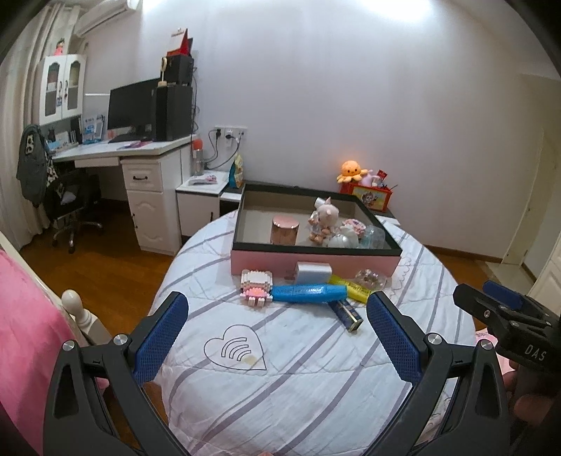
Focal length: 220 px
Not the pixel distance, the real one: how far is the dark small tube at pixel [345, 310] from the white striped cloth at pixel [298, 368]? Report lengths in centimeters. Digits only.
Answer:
10.0
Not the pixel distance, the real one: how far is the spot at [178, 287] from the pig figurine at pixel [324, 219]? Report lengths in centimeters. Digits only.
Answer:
25.7
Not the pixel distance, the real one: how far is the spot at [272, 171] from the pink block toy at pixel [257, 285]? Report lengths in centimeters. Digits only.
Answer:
134.8
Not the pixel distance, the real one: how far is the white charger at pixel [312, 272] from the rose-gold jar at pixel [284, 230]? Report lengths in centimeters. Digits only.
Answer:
8.7
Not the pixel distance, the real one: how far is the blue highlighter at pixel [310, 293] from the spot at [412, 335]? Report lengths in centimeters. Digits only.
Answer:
21.1
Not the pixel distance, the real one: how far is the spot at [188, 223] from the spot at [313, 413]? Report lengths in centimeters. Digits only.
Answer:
138.3
